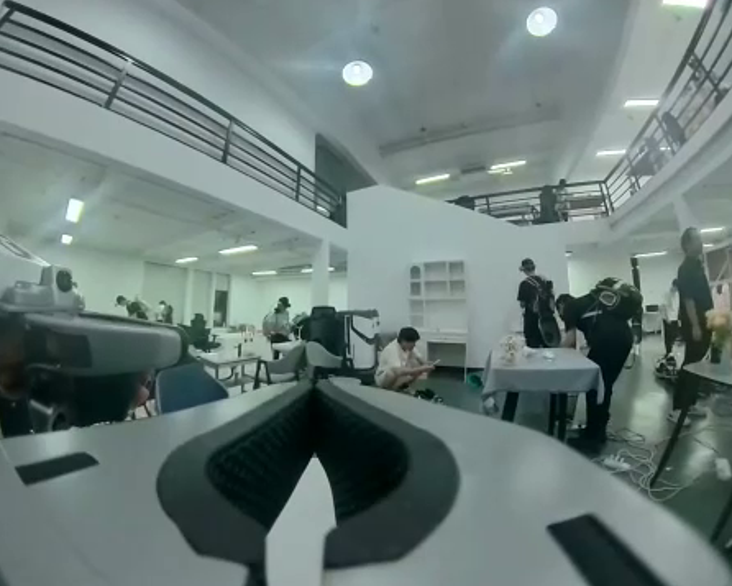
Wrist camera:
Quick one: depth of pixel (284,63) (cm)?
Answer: 369.7cm from the camera.
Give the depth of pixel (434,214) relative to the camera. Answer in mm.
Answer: 5036mm from the camera.
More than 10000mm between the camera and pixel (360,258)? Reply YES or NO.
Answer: NO
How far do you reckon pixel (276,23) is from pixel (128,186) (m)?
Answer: It's about 4.047m.
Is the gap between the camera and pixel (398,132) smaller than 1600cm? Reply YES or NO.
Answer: YES
